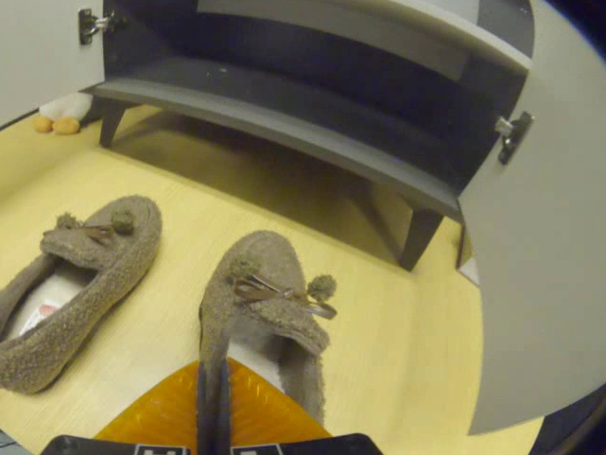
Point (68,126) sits 37.6 centimeters from the camera.
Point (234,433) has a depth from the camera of 7.9 centimeters.
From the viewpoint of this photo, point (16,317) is 13.5 centimeters away.
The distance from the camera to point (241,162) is 42.7 centimeters.
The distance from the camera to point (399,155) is 32.2 centimeters.
